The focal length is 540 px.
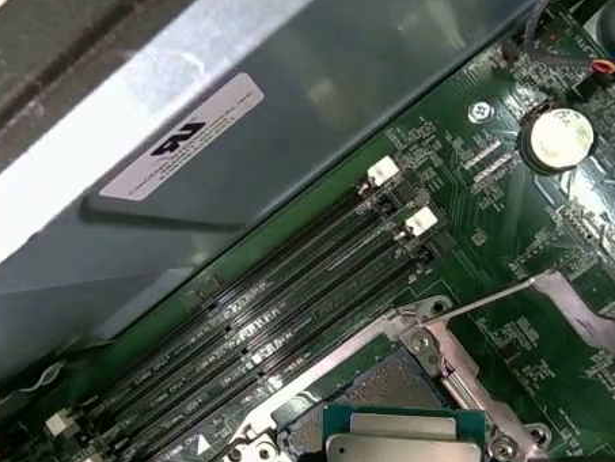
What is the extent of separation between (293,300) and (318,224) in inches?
1.15

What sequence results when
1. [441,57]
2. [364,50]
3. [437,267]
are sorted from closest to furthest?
[364,50] → [441,57] → [437,267]

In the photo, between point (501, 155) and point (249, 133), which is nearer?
point (249, 133)

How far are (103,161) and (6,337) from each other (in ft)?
0.32

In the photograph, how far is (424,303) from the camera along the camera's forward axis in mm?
191

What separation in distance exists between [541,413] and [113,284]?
0.15 meters

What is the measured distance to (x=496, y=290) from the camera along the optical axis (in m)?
0.19

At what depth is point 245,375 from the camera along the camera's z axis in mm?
198

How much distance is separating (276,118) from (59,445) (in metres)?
0.17

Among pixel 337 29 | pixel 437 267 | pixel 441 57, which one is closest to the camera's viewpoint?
pixel 337 29

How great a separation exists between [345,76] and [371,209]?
0.08m

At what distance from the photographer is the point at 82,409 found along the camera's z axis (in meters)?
0.20

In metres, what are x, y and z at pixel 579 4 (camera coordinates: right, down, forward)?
(0.098, -0.082, 0.202)

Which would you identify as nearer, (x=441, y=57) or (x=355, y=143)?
(x=441, y=57)

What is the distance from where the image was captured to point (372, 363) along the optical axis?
193 mm

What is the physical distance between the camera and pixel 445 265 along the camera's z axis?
0.628 feet

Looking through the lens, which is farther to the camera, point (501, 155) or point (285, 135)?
point (501, 155)

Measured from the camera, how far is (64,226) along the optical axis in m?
0.08

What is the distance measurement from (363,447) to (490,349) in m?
0.07

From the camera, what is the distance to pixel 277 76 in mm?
91

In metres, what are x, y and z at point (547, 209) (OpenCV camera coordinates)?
(0.082, -0.007, 0.188)

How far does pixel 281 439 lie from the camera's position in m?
0.19

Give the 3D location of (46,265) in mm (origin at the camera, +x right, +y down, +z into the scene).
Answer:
(-47, 6, 95)
